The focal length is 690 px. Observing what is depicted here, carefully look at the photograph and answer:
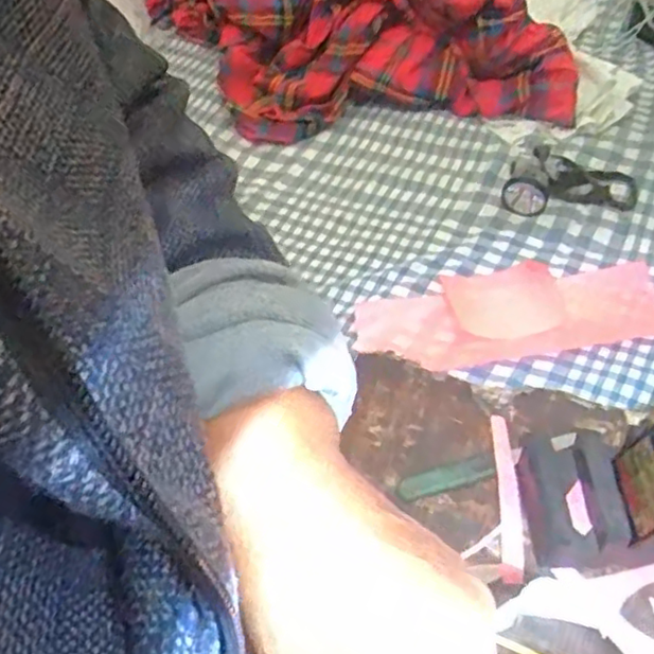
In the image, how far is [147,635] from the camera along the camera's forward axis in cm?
16.0

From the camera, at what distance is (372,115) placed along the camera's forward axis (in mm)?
1454

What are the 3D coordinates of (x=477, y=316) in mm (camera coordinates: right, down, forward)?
(238, -19, 1090)

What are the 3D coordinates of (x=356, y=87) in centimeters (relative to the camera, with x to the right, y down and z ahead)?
(6.5, -51.7, 144.3)

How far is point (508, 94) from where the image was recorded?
139.9 cm

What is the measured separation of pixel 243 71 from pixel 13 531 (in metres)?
1.53

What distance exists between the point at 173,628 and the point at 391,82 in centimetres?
138.9

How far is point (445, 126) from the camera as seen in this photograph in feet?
4.67

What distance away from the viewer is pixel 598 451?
2.218ft

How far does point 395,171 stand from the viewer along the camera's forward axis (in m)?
1.35

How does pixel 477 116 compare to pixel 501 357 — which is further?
pixel 477 116

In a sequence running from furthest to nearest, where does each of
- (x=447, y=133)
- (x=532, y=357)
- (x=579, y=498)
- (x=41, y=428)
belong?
(x=447, y=133), (x=532, y=357), (x=579, y=498), (x=41, y=428)

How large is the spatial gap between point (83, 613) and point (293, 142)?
4.589 ft

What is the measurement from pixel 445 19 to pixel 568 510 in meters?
1.13

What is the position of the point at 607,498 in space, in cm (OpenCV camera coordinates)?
(25.9, 15.6, 65.4)

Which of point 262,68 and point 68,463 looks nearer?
point 68,463

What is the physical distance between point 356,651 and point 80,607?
0.10 metres

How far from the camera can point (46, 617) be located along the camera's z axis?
176 mm

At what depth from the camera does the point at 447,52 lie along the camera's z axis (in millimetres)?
1451

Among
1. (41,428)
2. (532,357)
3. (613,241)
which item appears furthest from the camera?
(613,241)

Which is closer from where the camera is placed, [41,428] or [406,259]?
[41,428]

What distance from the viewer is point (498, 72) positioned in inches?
55.58

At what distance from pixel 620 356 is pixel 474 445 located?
400 millimetres
